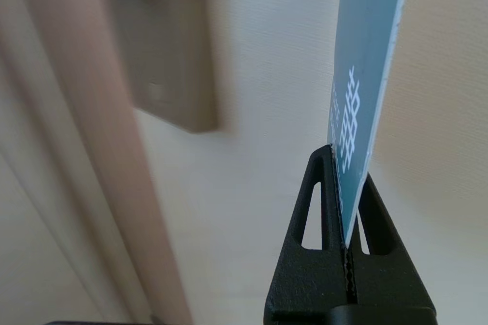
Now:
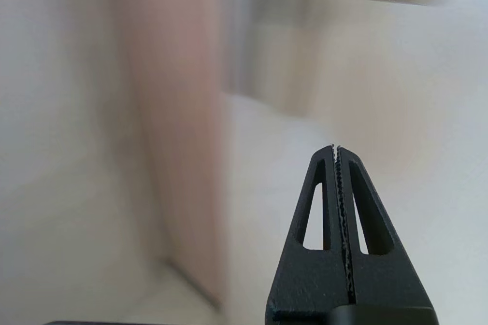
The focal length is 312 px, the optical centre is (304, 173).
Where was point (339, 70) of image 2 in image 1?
[244, 44]
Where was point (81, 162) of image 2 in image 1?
[18, 211]
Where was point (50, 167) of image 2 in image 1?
out of view
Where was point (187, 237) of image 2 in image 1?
[165, 291]
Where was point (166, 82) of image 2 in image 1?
[108, 111]
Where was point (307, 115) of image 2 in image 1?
[224, 127]
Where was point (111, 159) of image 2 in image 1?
[62, 206]
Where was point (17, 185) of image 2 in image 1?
out of view
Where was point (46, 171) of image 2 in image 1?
out of view
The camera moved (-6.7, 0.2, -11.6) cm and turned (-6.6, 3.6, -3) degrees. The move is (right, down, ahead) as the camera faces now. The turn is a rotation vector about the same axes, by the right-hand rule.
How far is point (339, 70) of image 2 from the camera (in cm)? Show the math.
In image 1: (244, 44)
Lens distortion: small
Corrected for the turn = (244, 44) rotated by (6.6, -3.6, 3) degrees = (228, -6)
Disparity in x = 228 - 339 = -111 px
Pixels from centre = 228 - 304 = -76 px
Depth = (focal length * move right - pixels from centre * move ahead) / disparity = (312 * (-6.7) - (-76) * (-11.6)) / (-111) = (-2090.4 - 881.6) / (-111) = -2972 / (-111) = 26.8 cm
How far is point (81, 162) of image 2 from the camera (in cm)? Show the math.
In image 1: (18, 211)
Lens distortion: small
Corrected for the turn = (18, 211) rotated by (6.6, -3.6, 3) degrees = (-20, 160)
Disparity in x = -20 - 81 = -101 px
Pixels from centre = -20 - 304 = -324 px
Depth = (focal length * move right - pixels from centre * move ahead) / disparity = (312 * (-6.7) - (-324) * (-11.6)) / (-101) = (-2090.4 - 3758.4) / (-101) = -5848.8 / (-101) = 57.9 cm
